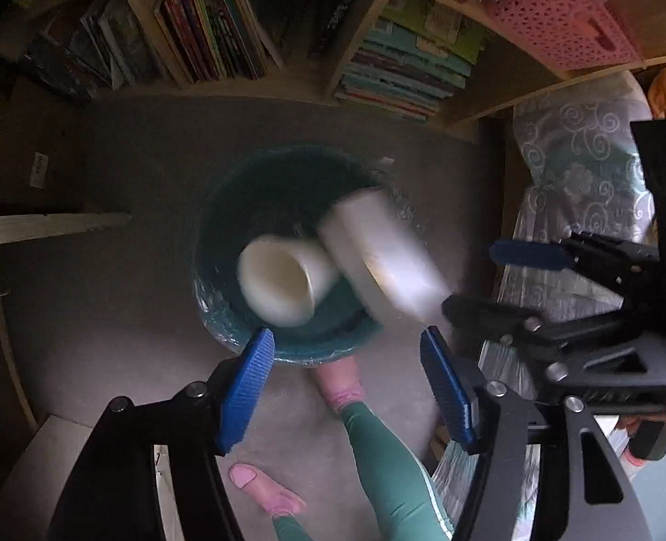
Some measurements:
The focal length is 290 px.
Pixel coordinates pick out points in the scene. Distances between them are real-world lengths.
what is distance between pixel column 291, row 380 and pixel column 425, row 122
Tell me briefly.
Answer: Approximately 25.2 inches.
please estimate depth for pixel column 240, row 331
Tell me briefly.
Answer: 11.7 inches from the camera.
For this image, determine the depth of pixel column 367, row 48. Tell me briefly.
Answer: About 12.4 inches from the camera.
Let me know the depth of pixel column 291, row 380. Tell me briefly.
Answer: About 23.5 inches.
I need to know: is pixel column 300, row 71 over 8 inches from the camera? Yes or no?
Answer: Yes.
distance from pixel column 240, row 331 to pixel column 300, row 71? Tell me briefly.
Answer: 19.5 inches
